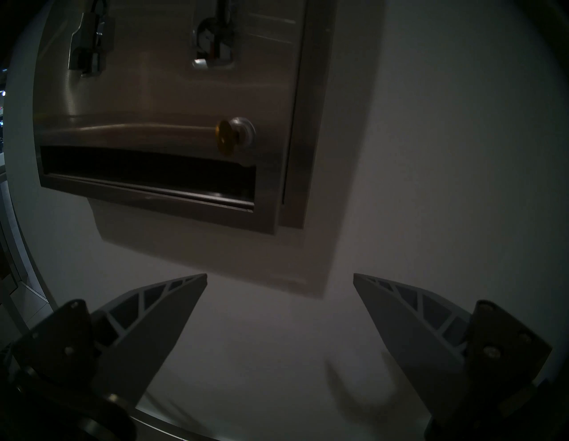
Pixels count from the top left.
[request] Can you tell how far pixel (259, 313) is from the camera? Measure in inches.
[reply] Approx. 11.4in.
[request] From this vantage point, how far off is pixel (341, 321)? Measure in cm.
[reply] Approx. 27.0cm.
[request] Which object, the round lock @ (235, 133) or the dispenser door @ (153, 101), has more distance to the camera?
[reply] The dispenser door.
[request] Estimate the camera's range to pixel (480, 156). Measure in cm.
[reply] Approx. 17.2cm.
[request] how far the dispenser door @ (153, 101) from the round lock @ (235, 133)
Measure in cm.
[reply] Approx. 9.2cm.
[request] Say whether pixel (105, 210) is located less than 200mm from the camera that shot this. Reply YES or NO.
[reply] NO.
